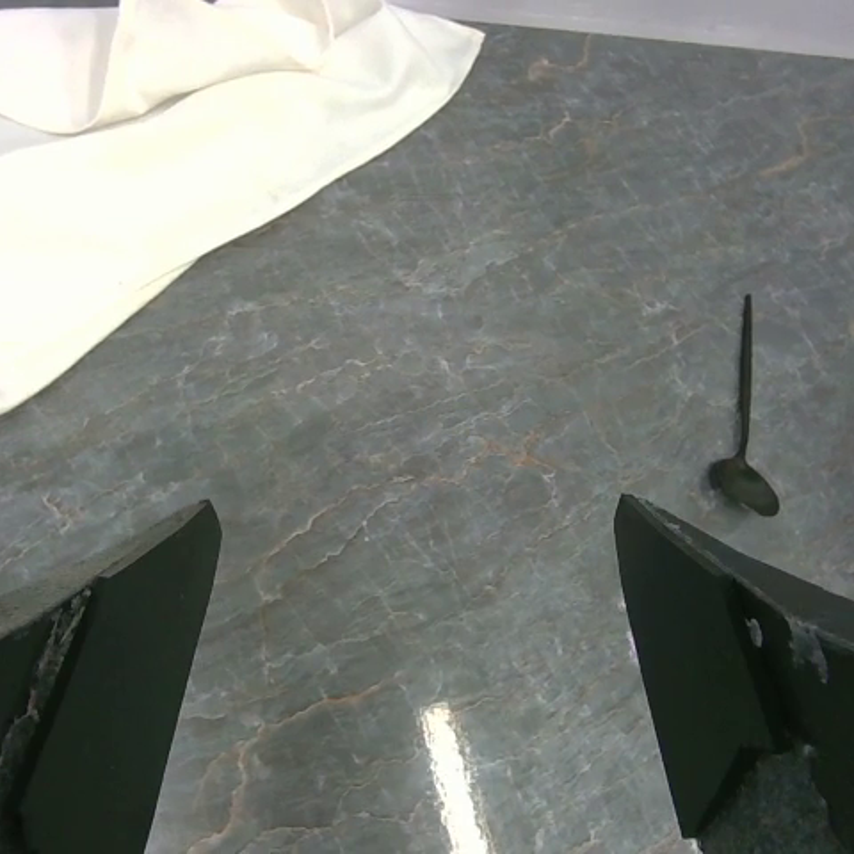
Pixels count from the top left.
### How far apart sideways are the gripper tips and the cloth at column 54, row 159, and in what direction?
Left 0.225 m

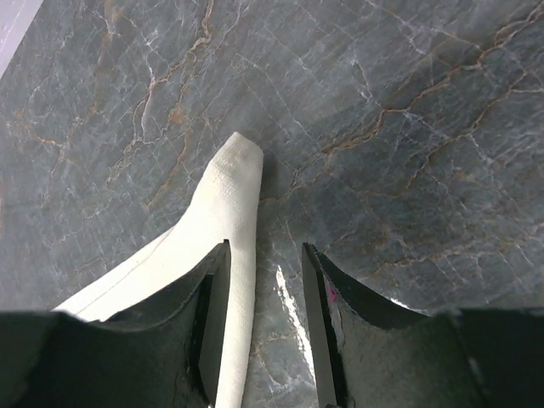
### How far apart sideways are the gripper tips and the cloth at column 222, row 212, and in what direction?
Left 0.024 m

